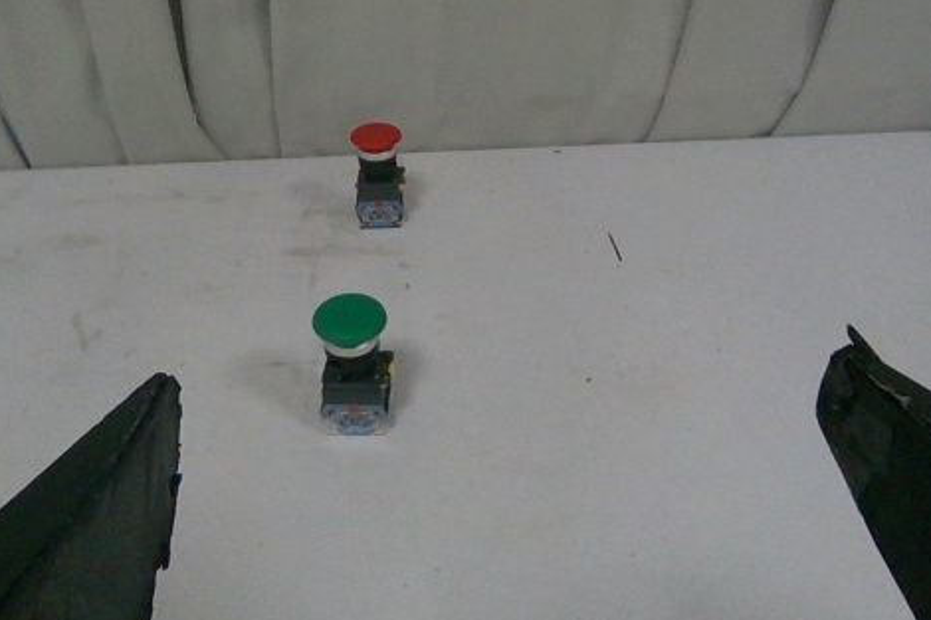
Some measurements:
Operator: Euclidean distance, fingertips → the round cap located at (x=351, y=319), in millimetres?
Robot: 306 millimetres.
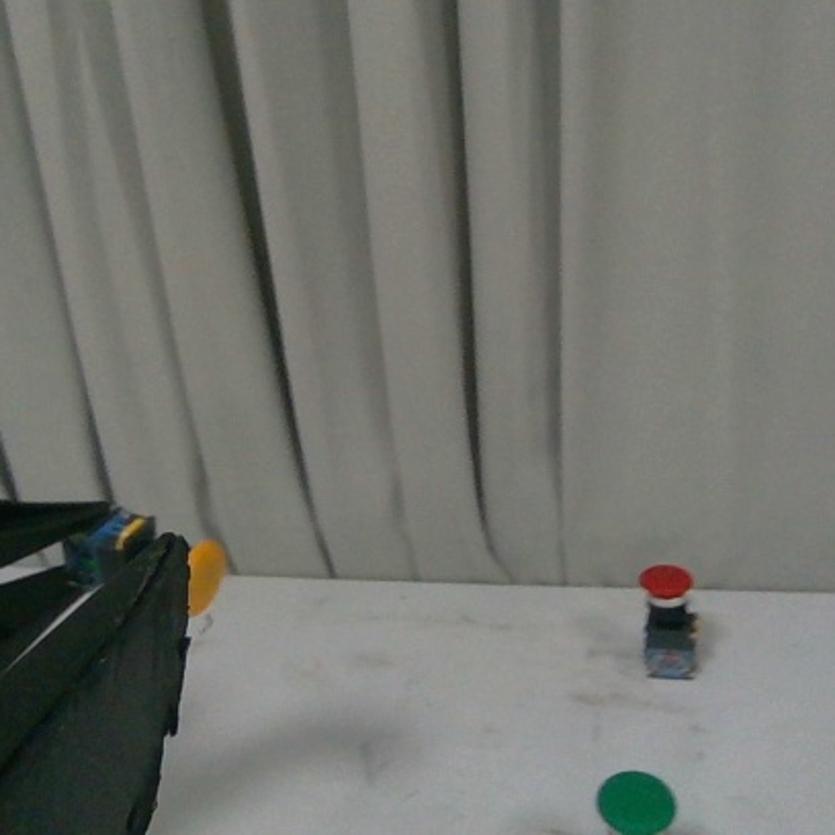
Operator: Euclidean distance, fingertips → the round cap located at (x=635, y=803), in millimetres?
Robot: 359 millimetres.
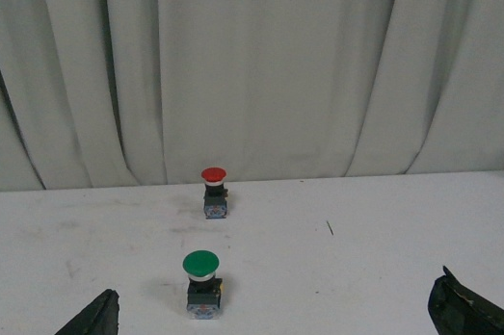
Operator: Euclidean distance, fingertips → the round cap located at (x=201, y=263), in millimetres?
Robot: 306 millimetres.
